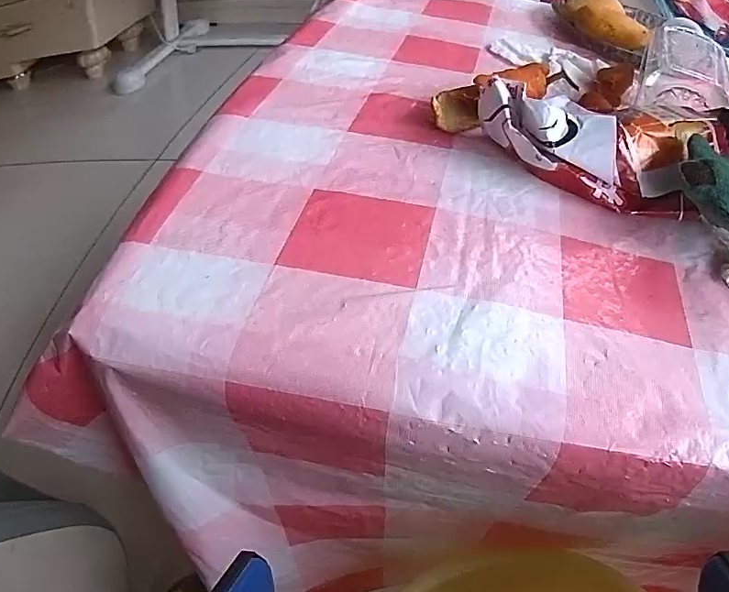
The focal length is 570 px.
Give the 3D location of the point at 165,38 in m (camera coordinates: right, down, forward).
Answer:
(-0.583, -0.733, 1.410)

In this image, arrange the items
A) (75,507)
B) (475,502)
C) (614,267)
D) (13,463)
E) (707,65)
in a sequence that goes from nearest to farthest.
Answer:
(475,502), (614,267), (707,65), (75,507), (13,463)

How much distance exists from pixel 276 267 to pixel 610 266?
0.138m

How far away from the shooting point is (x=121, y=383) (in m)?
0.194

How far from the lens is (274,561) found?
0.293m

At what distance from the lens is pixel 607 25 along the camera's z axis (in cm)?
39.8

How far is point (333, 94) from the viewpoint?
0.320 metres

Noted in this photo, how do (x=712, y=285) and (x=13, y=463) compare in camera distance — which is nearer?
(x=712, y=285)

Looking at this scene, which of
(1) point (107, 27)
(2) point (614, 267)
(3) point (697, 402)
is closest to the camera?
(3) point (697, 402)

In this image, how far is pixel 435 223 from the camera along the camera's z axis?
23.8 centimetres

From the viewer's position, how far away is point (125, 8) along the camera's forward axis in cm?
130.3

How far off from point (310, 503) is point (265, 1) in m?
1.583

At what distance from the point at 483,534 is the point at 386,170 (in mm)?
192

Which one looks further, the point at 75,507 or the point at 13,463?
the point at 13,463

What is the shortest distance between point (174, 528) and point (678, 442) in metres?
0.229

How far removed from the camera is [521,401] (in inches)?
6.86

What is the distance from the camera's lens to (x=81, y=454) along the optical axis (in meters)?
0.232

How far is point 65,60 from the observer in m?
1.449

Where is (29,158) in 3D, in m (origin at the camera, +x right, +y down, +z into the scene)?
(-0.770, -0.341, 1.100)

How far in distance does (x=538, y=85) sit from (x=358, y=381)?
22.9 centimetres

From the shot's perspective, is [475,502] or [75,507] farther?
[75,507]

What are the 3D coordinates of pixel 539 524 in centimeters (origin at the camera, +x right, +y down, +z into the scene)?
(7.9, 10.5, 23.6)

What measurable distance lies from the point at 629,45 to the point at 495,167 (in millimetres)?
246
